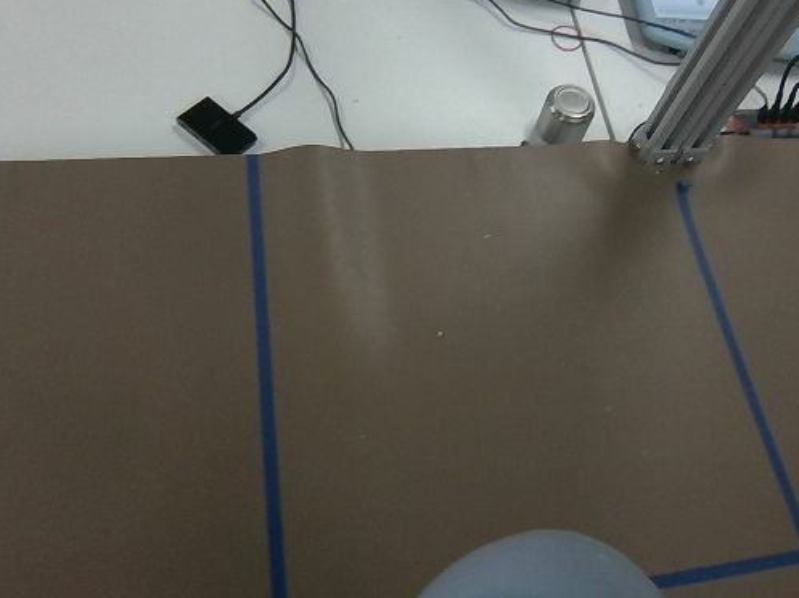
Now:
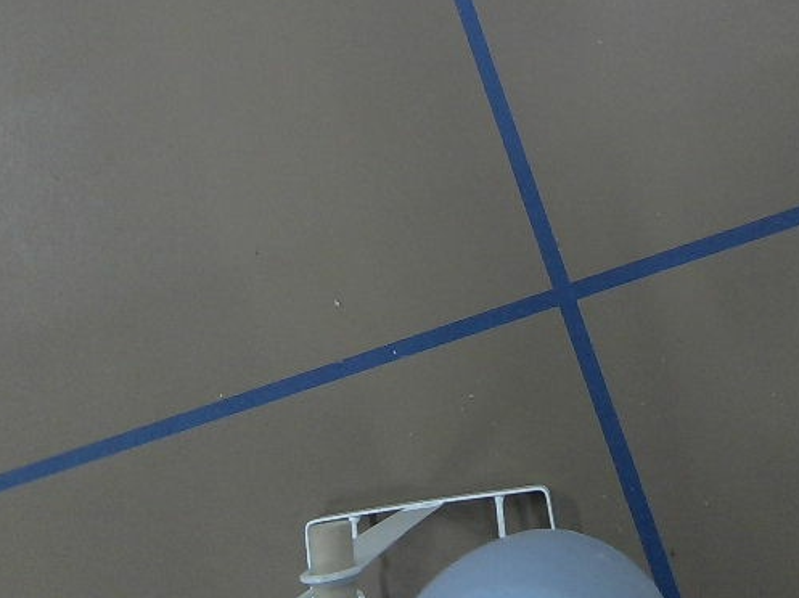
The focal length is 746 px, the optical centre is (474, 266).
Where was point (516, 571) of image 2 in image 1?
moved
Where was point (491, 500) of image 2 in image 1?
out of view
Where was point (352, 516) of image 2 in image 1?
out of view
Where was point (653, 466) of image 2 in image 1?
out of view
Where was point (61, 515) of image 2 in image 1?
out of view
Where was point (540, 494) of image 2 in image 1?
out of view
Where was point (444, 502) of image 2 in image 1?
out of view
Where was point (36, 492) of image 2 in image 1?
out of view
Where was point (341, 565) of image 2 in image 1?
out of view
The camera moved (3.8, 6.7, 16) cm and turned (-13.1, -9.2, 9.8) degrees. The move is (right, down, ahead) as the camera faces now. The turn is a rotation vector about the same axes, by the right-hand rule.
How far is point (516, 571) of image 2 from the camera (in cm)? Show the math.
Same point in image 1: it moved, so can't triangulate
Depth ≈ 21.0 cm
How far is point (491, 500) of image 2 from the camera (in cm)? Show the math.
Same point in image 1: out of view, so can't triangulate
Depth ≈ 39.9 cm
